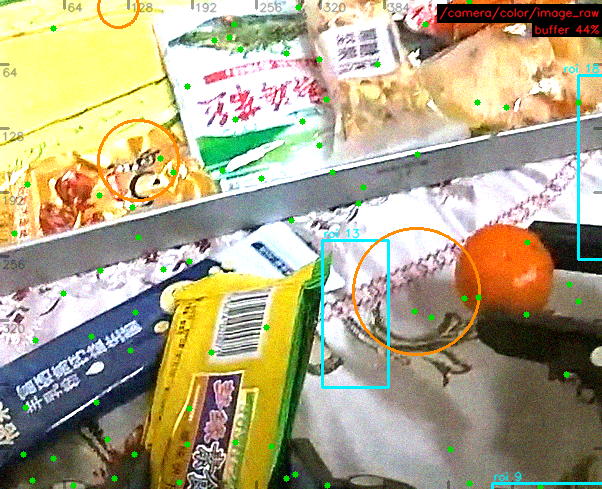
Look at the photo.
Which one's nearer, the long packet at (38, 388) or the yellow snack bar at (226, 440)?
the yellow snack bar

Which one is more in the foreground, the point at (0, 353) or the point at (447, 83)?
the point at (0, 353)

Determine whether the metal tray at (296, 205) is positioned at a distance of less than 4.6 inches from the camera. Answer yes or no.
no

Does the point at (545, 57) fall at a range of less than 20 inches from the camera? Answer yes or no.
yes

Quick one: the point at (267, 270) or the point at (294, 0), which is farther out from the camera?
the point at (294, 0)

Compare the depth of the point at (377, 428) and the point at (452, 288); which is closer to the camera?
the point at (377, 428)

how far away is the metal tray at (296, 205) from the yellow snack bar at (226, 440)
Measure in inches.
4.8 inches

